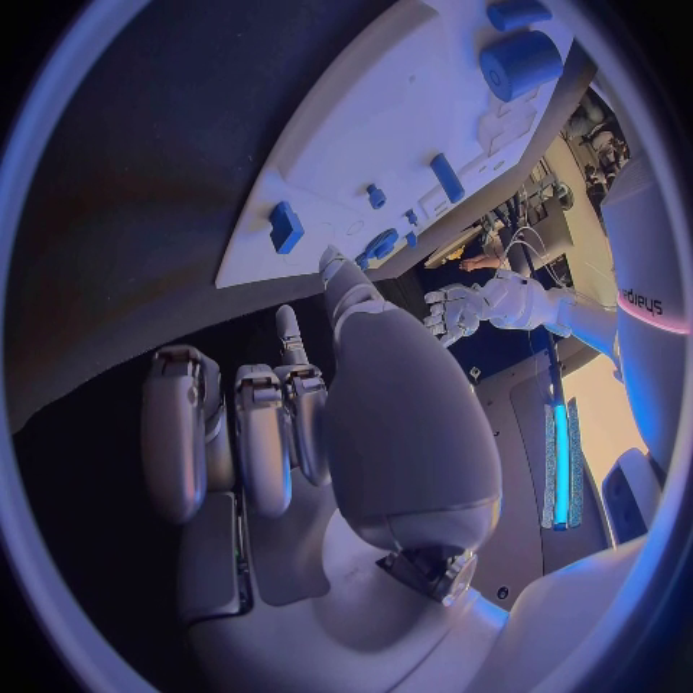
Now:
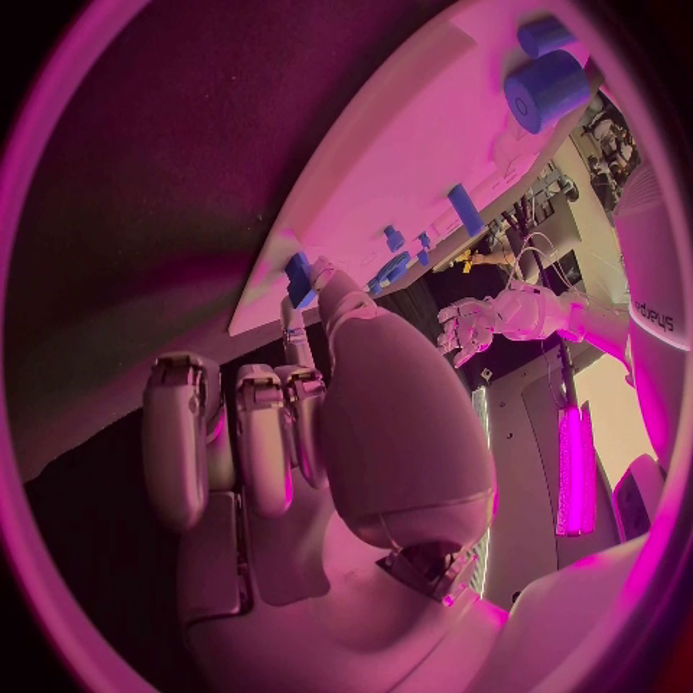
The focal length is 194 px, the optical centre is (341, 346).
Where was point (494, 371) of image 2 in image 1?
[483, 370]
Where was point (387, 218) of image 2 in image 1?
[370, 177]
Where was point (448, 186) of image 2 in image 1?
[429, 153]
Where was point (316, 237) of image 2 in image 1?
[300, 179]
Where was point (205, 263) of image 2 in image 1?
[196, 199]
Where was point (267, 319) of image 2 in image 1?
[255, 278]
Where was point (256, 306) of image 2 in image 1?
[243, 259]
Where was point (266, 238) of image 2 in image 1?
[254, 183]
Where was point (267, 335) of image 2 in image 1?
[256, 300]
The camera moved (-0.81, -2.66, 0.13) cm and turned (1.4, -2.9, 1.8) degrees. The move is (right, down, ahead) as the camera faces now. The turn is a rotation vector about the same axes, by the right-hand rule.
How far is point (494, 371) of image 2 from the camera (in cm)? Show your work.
In image 1: (483, 370)
Lens distortion: too large to triangulate
Depth by eye ≈ 222.1 cm
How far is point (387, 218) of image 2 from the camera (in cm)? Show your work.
In image 1: (370, 177)
Lens distortion: too large to triangulate
Depth by eye ≈ 11.9 cm
